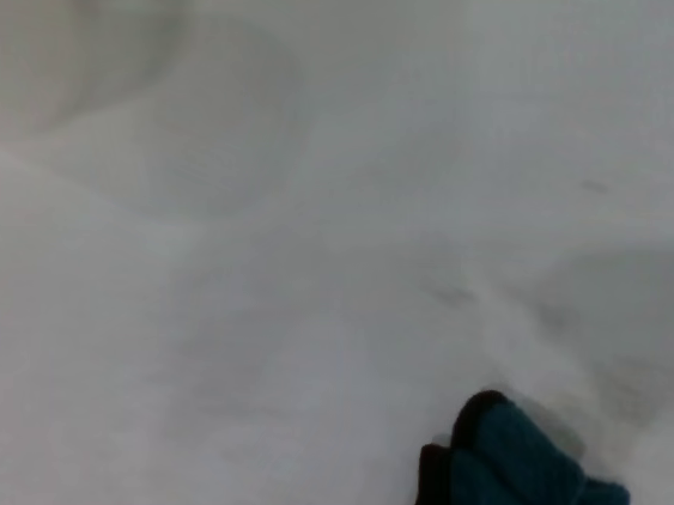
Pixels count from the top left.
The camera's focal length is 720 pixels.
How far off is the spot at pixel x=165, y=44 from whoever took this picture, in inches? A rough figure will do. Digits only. 10
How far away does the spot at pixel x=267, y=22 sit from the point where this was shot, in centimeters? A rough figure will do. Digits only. 24
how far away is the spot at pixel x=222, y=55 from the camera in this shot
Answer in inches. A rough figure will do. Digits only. 10
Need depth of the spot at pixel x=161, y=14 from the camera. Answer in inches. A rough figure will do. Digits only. 10
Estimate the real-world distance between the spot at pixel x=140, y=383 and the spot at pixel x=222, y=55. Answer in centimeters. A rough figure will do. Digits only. 11
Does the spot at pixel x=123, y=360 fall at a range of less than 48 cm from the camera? yep
